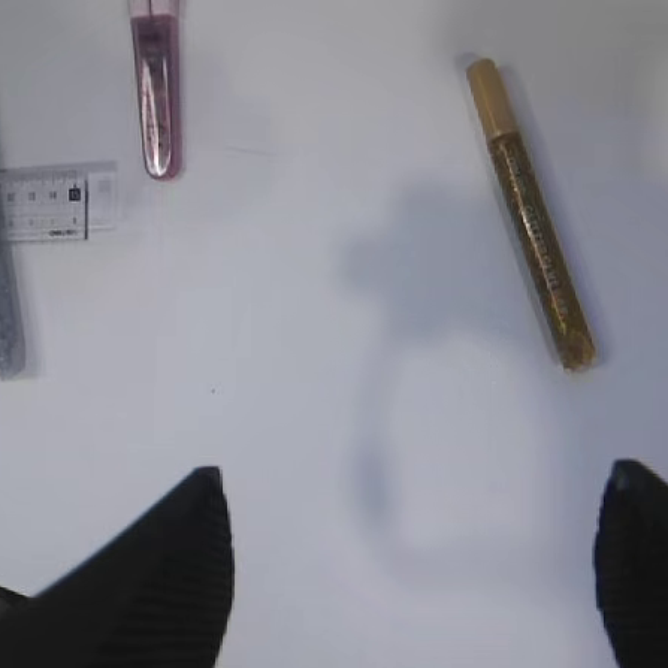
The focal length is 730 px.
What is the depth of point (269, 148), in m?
0.312
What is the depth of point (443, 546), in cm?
29.9
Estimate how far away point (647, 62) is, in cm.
29.9
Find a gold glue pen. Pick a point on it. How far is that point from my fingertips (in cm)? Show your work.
Where the fingertips would meet: pixel (410, 484), depth ≈ 12.1 cm
Gold glue pen: pixel (532, 214), depth ≈ 28.9 cm
Ahead = object depth - fingertip depth = 28.9 - 12.1 = 16.8 cm
Right of the fingertips ≈ 4.7 cm
Down from the fingertips ≈ -7.1 cm
Total distance = √(ahead² + right² + down²) = √(16.8² + 4.7² + (-7.1)²) = 18.8 cm
